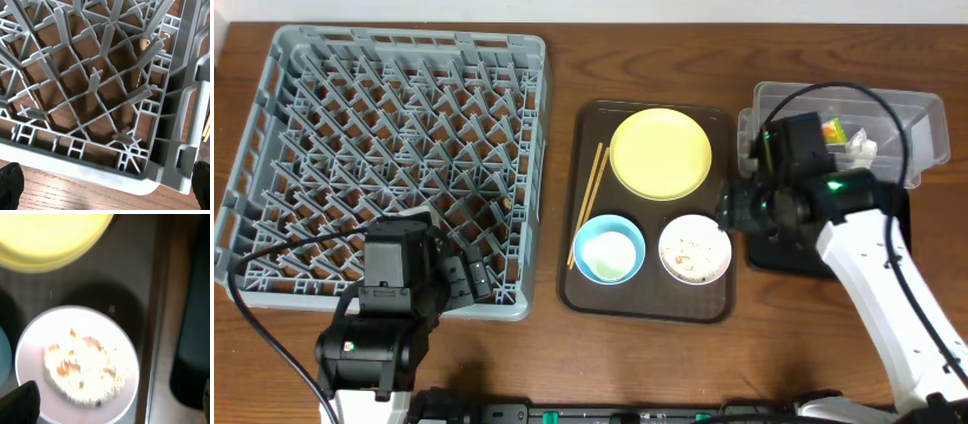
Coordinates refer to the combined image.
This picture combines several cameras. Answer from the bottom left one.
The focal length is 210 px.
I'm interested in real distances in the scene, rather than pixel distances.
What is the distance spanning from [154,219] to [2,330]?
21.0cm

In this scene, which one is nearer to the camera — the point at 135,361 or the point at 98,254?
the point at 135,361

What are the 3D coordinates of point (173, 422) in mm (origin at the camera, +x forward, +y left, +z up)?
(237, -78, -118)

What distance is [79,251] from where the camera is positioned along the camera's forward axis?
8.67 inches

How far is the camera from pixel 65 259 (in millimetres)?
224

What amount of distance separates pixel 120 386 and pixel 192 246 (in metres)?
0.16

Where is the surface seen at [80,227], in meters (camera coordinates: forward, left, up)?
(0.223, 0.025, 0.095)

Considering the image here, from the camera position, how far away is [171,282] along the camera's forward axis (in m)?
0.21

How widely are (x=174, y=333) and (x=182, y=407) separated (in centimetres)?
8.5

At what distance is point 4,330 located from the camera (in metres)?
0.26

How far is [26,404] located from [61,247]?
0.18 meters

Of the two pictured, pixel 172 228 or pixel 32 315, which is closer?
pixel 172 228

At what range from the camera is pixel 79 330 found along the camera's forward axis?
0.769 feet

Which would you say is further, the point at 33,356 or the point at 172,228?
the point at 33,356

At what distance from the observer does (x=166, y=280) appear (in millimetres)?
216

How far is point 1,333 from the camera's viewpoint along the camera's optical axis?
253 mm

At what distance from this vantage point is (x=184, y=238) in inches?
8.12

